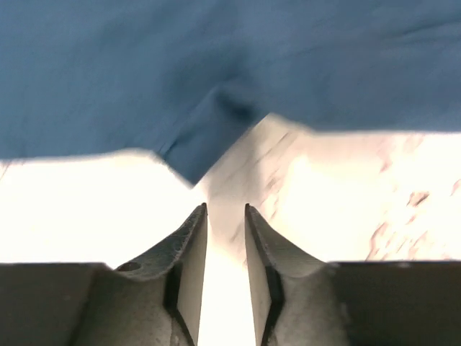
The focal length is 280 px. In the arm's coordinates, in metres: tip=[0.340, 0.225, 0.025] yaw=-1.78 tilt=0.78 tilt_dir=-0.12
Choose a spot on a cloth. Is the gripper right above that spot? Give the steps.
Cloth: at (168, 77)
Going straight down, the gripper lands at: (227, 208)
Offset right in the picture ≈ -0.032 m
Offset up in the picture ≈ 0.072 m
Picture right, in the arm's axes = (cos(yaw), sin(yaw)) = (cos(-1.78), sin(-1.78)) = (-0.208, -0.978)
Picture up, in the arm's axes = (-sin(yaw), cos(yaw)) = (0.978, -0.208)
Move = offset right × picture right + offset up × picture up = -0.032 × (-0.208, -0.978) + 0.072 × (0.978, -0.208) = (0.077, 0.016) m
Goal = tip + move = (0.340, 0.225) + (0.077, 0.016) = (0.417, 0.241) m
Length of the move = √(0.077² + 0.016²) = 0.079 m
Lined up (within 0.02 m)? 0.079 ≥ 0.02, so no
